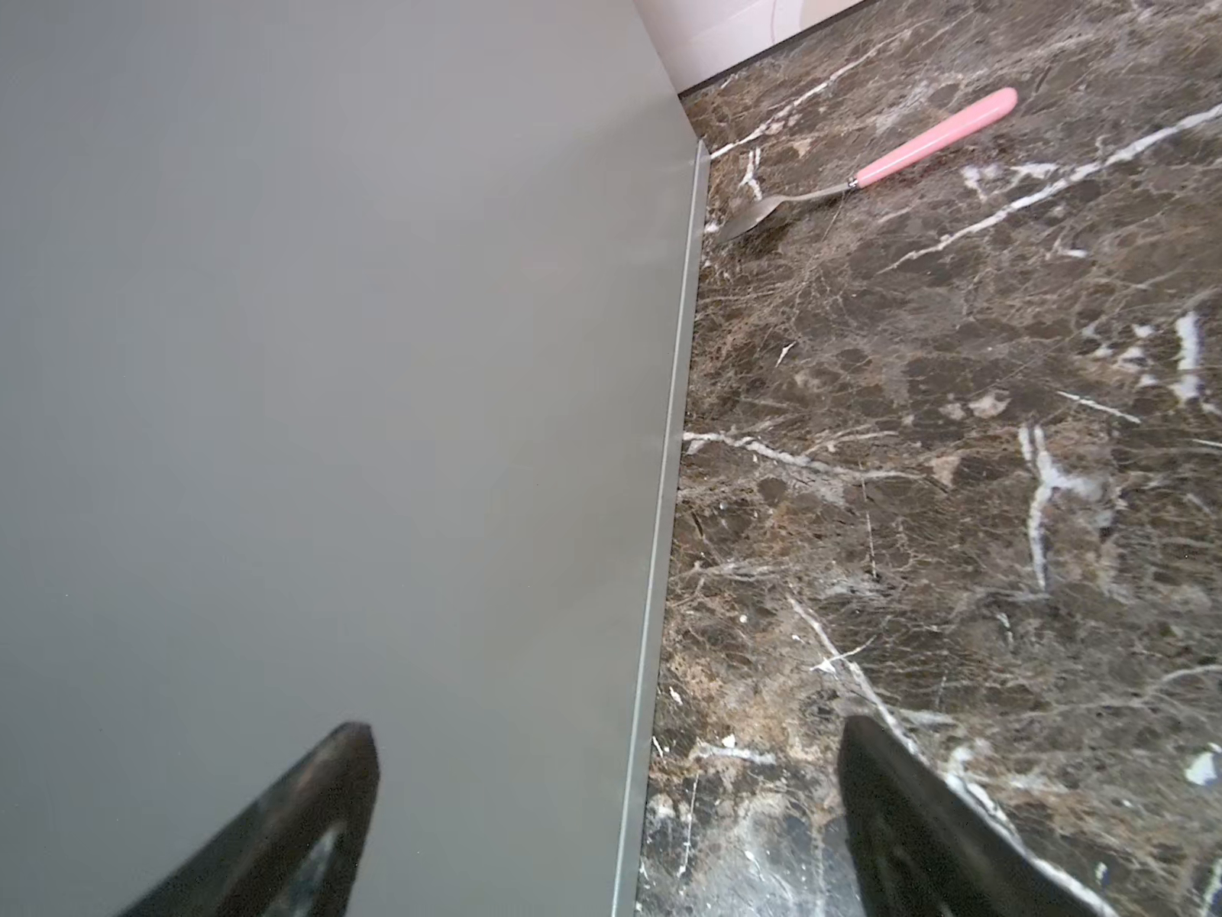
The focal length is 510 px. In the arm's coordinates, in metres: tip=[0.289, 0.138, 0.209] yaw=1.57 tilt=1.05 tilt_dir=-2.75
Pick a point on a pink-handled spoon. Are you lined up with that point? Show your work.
Pink-handled spoon: at (990, 106)
Spot straight below the gripper: (833, 734)
Error right in the image ≈ 0.145 m
Error up in the image ≈ 0.293 m
Image right, in the arm's axes = (cos(yaw), sin(yaw)) = (cos(1.57), sin(1.57)) = (0.001, 1.000)
Image up, in the arm's axes = (-sin(yaw), cos(yaw)) = (-1.000, 0.001)
Move = error right · image right + error up · image up = 0.145 · (0.001, 1.000) + 0.293 · (-1.000, 0.001) = (-0.293, 0.145) m
New position = tip + move = (0.289, 0.138) + (-0.293, 0.145) = (-0.004, 0.283) m
Length of the move = √((-0.293)² + 0.145²) = 0.327 m
Lined up (within 0.02 m)? 0.327 ≥ 0.02, so no
